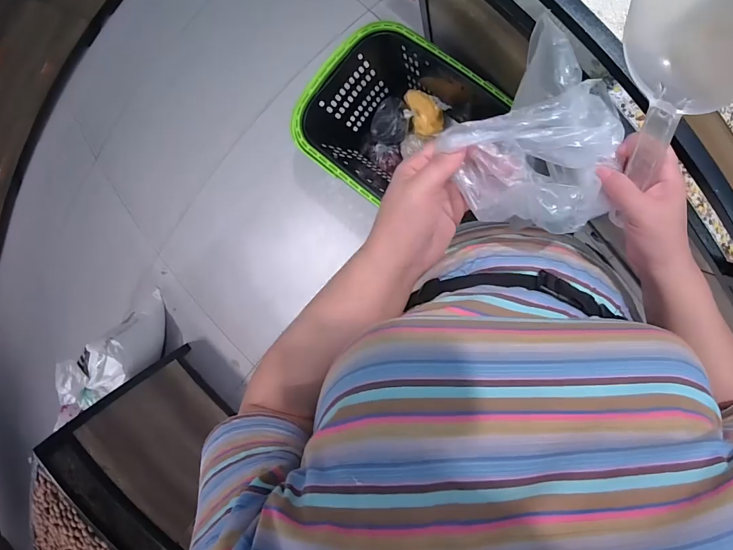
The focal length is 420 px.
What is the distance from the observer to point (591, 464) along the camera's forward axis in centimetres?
16.3

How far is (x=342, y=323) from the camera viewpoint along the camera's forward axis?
12.94 inches

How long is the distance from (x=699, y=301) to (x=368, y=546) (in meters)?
0.311

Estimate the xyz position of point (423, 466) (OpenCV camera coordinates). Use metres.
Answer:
(0.024, 0.094, 0.187)

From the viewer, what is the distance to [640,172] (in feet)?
0.865

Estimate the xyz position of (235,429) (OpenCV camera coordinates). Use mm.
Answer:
(-109, 116, 298)

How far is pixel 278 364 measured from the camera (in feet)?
1.155

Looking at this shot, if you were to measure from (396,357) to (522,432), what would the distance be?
0.084 meters

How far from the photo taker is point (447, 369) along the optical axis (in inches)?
8.75

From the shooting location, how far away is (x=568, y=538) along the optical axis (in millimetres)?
134

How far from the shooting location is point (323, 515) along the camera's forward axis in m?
0.179

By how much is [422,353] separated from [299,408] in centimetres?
14.9

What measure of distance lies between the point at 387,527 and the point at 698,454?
166 millimetres

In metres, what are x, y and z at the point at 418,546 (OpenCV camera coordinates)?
(0.015, 0.116, 0.150)

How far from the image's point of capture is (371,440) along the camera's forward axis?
8.19 inches

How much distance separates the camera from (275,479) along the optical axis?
0.220m

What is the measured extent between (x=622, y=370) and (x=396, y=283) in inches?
7.19

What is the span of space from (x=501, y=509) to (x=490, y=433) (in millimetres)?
44
